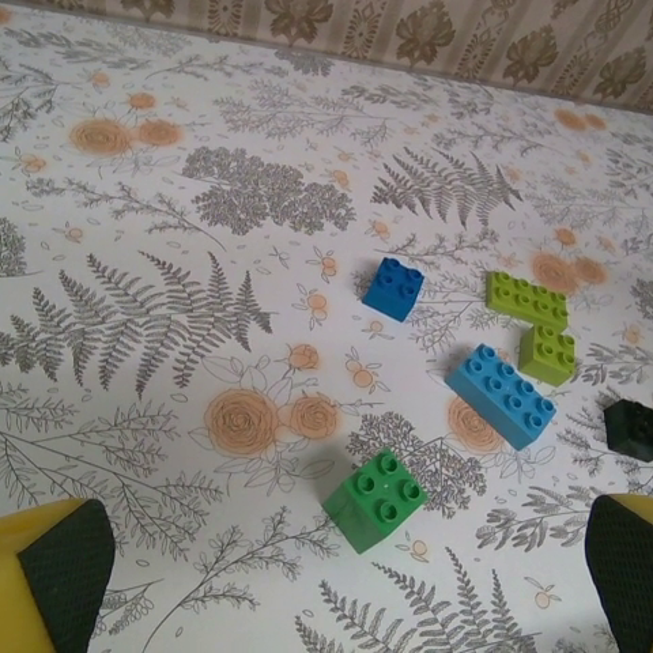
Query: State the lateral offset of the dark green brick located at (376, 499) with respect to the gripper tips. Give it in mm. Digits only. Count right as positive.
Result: 15
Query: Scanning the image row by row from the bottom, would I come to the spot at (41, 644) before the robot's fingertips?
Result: yes
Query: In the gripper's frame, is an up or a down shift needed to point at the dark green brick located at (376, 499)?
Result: down
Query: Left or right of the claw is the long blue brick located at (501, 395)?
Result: right
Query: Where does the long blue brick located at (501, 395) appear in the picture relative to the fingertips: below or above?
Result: above
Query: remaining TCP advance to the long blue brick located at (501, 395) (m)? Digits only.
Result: 0.210
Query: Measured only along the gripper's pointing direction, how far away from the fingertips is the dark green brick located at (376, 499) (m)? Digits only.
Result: 0.118
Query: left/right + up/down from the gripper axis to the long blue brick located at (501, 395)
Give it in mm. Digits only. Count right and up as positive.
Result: 98, -110
